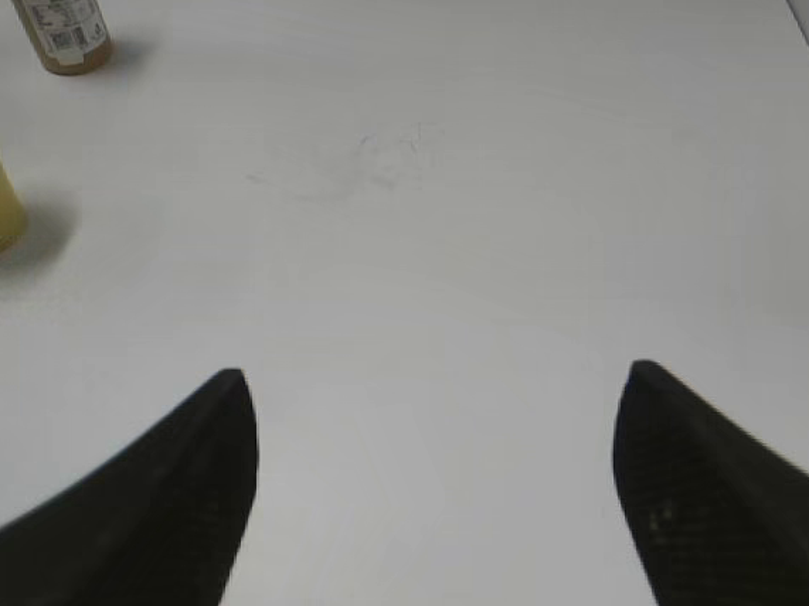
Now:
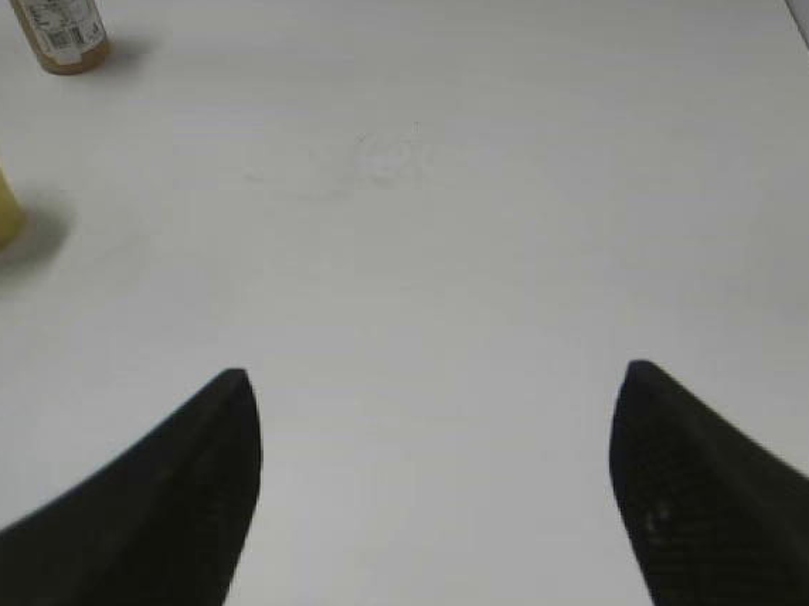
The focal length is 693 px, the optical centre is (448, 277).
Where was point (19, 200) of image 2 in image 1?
[21, 199]
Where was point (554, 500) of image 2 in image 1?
[555, 498]
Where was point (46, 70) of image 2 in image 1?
[48, 70]
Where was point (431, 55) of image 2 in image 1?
[432, 55]
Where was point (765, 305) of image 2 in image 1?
[766, 303]
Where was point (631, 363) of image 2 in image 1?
[634, 363]
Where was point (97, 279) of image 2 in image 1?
[99, 279]
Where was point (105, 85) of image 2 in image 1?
[107, 86]
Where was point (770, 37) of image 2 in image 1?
[770, 36]
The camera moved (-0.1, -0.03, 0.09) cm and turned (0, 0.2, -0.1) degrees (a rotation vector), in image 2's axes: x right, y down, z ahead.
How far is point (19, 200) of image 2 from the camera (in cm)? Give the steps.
In image 1: (21, 199)
Lens distortion: small
Corrected for the turn = (21, 199) rotated by (0, -0.2, 0.1) degrees = (18, 198)
Disparity in y = 198 − 200 = -2 px, too small to triangulate
Depth by eye ≈ 42.7 cm
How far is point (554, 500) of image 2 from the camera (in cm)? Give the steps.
In image 1: (555, 498)
Lens distortion: small
Corrected for the turn = (555, 498) rotated by (0, -0.2, 0.1) degrees = (552, 498)
Disparity in x = 552 − 554 = -2 px, too small to triangulate
Depth by eye ≈ 32.6 cm
